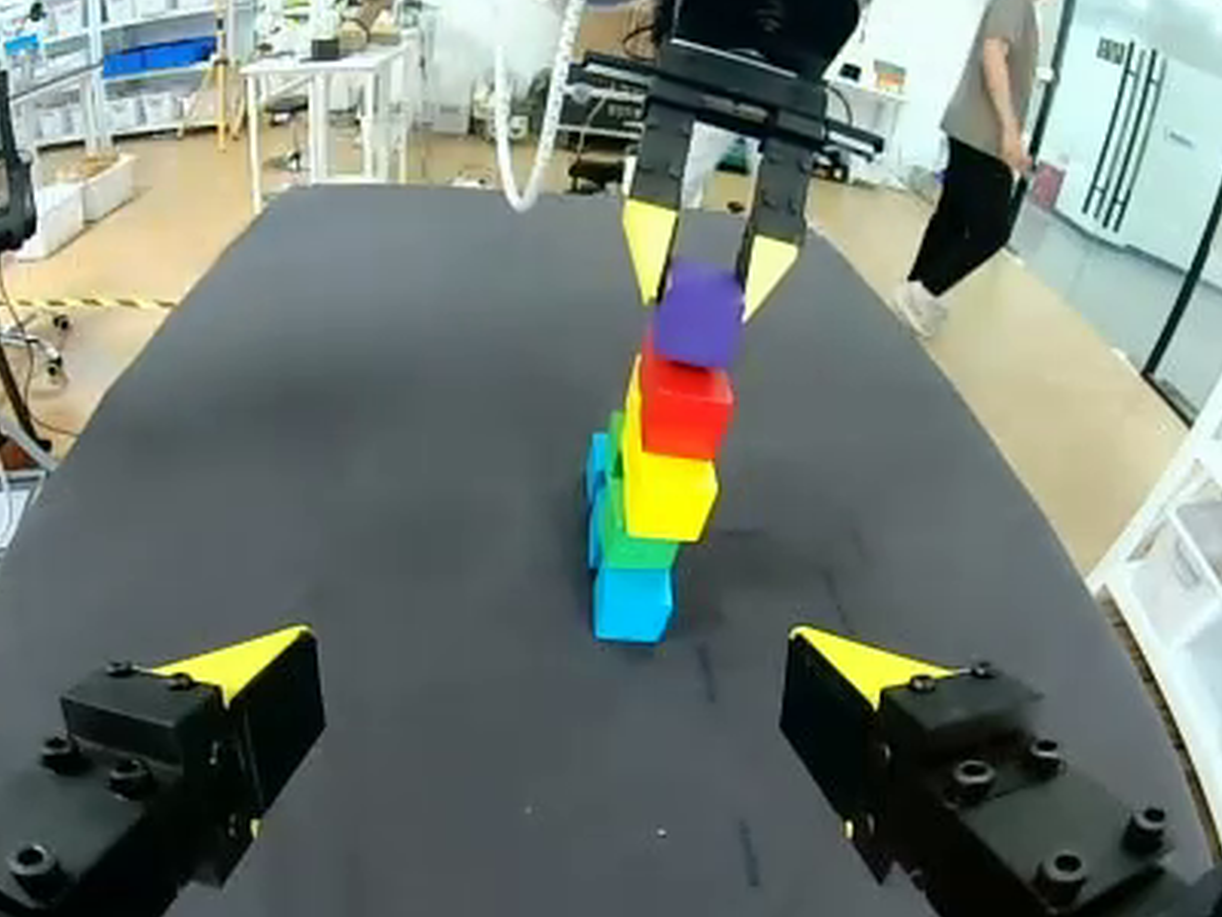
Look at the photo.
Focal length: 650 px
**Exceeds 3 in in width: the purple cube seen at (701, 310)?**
Nope.

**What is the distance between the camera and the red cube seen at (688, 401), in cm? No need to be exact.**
The camera is separated from the red cube seen at (688, 401) by 24 cm.

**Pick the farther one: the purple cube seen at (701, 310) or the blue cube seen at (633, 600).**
Between the blue cube seen at (633, 600) and the purple cube seen at (701, 310), the one that lies farther from the camera is the blue cube.

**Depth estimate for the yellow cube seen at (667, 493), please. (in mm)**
The distance from the camera to the yellow cube seen at (667, 493) is 248 mm.

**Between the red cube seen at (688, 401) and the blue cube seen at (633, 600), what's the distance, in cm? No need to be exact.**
The estimated distance from the blue cube seen at (633, 600) to the red cube seen at (688, 401) is 10 cm.

